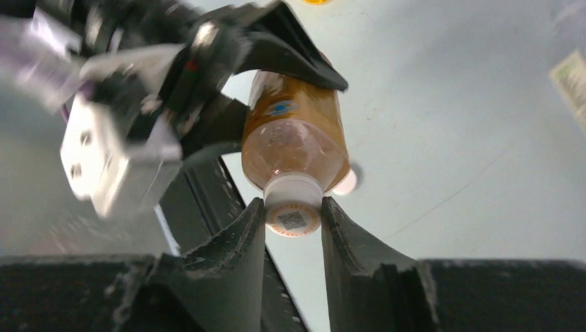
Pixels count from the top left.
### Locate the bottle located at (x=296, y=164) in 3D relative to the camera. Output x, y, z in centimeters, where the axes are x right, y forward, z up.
[0.0, 15.5, 0.1]

